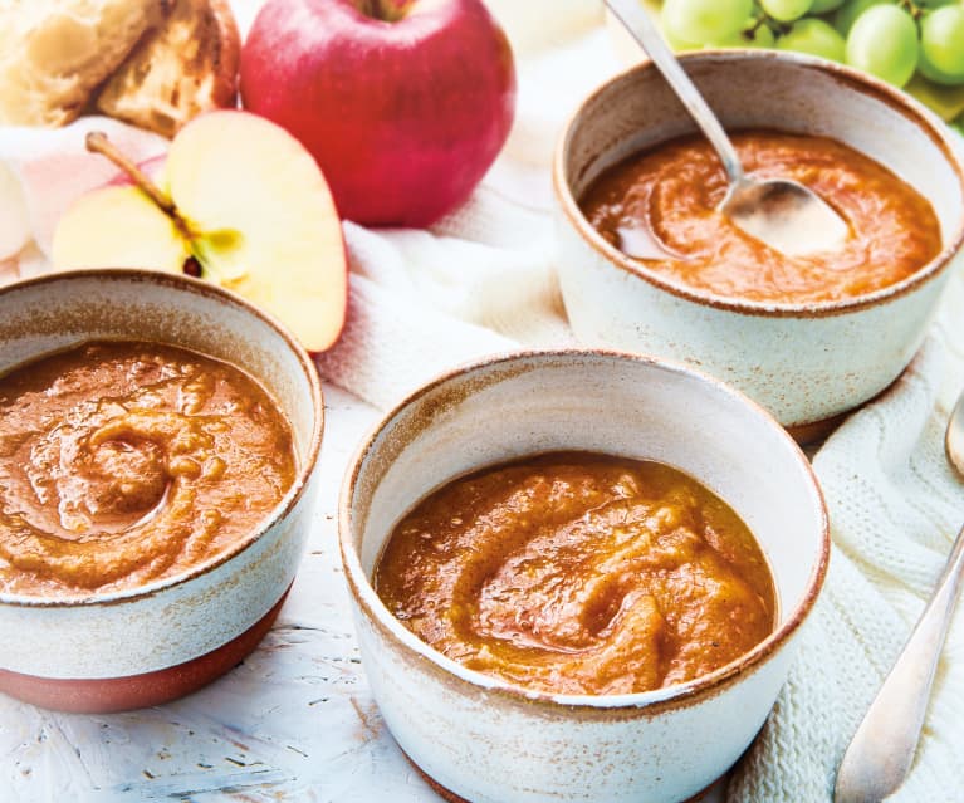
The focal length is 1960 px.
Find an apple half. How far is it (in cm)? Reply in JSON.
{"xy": [226, 224], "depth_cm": 53.4}
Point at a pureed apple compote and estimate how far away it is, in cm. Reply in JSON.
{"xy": [578, 573], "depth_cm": 43.6}
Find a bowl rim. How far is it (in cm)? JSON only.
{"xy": [542, 698], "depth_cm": 39.0}
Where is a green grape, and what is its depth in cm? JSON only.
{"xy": [813, 39], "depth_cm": 59.0}
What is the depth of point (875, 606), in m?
0.475
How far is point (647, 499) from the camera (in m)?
0.457
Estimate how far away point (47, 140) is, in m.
0.556
